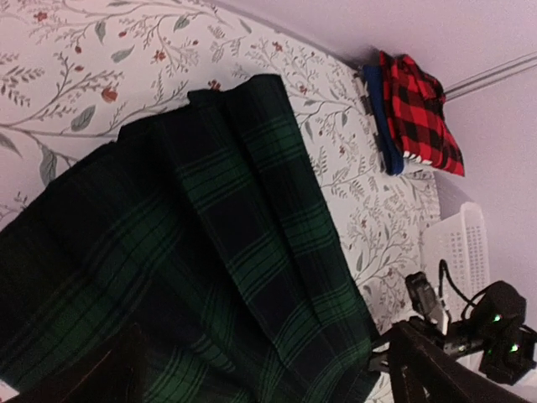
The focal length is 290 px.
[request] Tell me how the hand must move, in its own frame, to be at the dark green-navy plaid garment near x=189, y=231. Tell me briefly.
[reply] It's 5.9 cm left, 2.5 cm down and 11.5 cm forward.
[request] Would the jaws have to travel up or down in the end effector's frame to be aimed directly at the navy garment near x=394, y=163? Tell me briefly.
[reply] It's down.
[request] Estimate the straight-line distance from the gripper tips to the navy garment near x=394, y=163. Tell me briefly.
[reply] It measures 43.4 cm.
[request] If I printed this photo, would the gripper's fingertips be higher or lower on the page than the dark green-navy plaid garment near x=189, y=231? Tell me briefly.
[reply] The gripper's fingertips are lower in the photo.
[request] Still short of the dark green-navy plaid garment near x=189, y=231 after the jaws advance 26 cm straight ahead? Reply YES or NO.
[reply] NO
